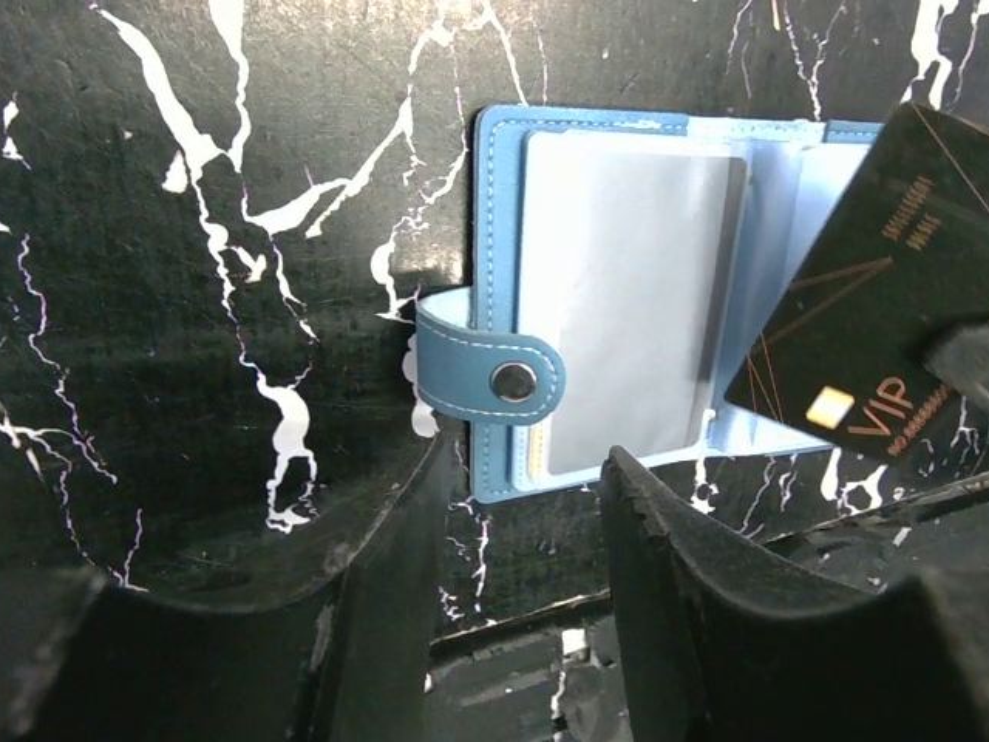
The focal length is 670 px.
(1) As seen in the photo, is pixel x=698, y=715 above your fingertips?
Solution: No.
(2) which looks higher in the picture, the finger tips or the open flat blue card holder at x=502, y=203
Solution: The open flat blue card holder at x=502, y=203.
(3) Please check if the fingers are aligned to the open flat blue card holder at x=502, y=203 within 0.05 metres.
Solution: Yes.
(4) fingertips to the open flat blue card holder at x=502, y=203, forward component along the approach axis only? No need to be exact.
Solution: 2 inches.
